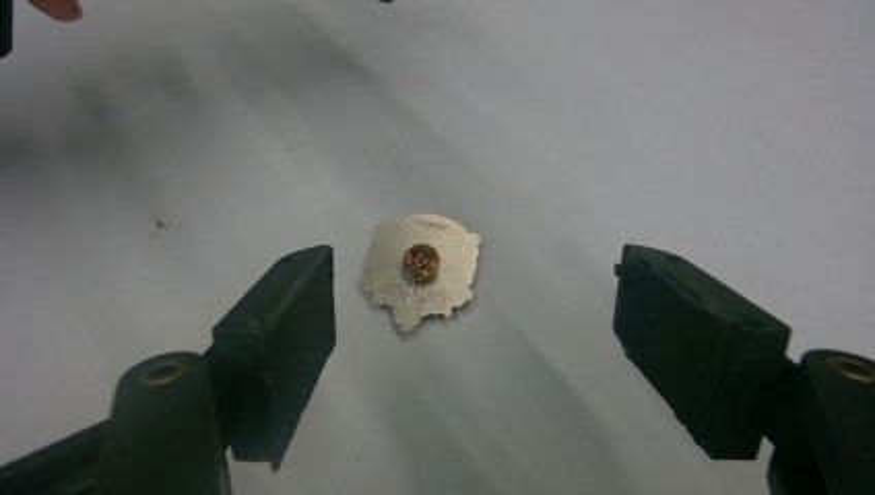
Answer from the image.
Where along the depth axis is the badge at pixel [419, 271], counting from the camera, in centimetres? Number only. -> 13.5
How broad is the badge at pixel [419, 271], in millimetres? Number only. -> 32
